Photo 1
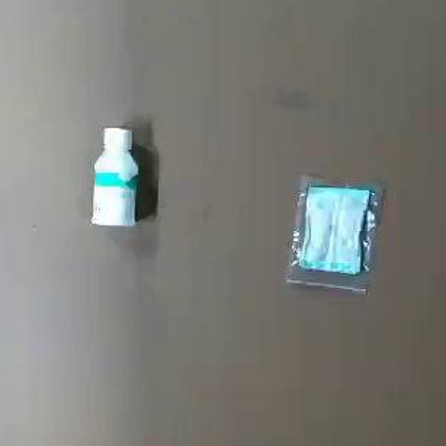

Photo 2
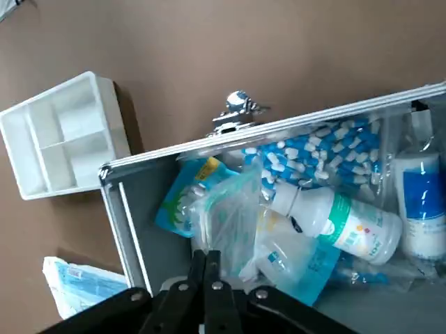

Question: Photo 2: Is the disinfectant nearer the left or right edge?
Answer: right

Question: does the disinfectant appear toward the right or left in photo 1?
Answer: left

